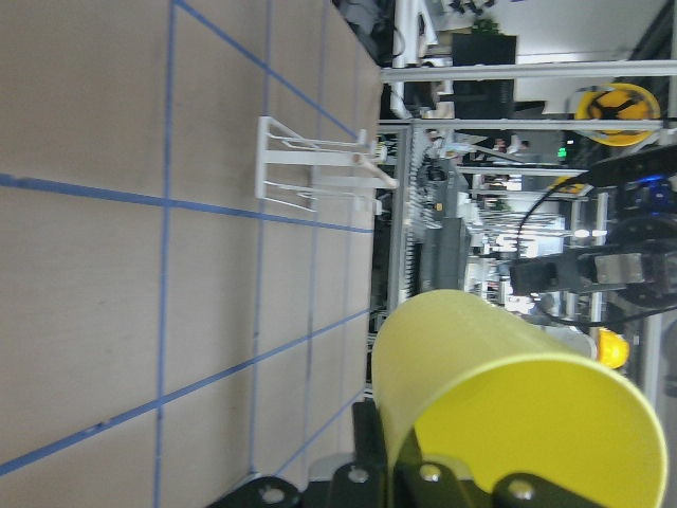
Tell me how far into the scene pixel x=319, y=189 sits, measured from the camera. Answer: Depth: 1044 millimeters.
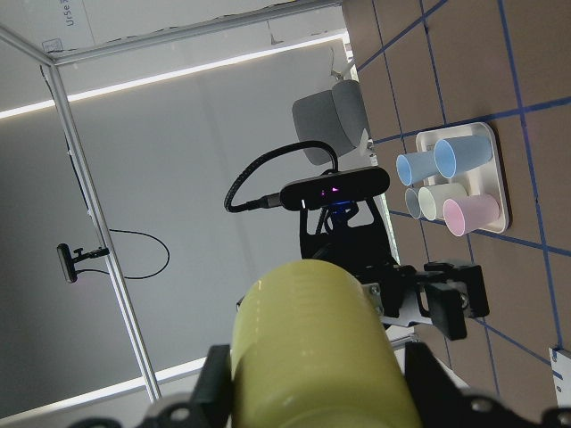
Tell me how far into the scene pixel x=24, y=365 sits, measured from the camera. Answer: Depth: 2349 millimeters.
